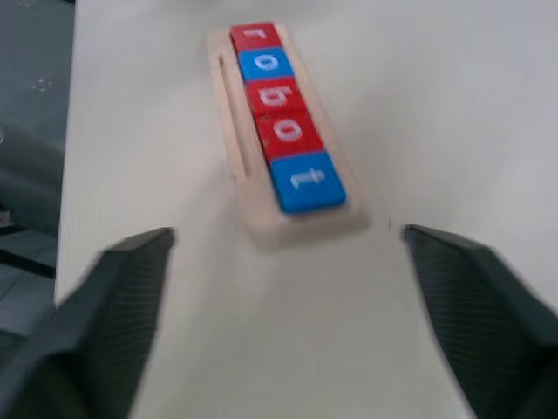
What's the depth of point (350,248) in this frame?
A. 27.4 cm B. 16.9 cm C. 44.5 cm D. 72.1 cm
B. 16.9 cm
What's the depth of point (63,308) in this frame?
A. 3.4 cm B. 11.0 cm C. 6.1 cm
C. 6.1 cm
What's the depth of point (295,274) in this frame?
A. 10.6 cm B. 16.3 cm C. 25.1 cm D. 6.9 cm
B. 16.3 cm
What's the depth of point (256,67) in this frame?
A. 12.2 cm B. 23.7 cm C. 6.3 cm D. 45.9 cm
B. 23.7 cm
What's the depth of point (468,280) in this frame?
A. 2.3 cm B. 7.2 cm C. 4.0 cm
B. 7.2 cm
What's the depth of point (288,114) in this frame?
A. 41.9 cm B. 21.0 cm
B. 21.0 cm
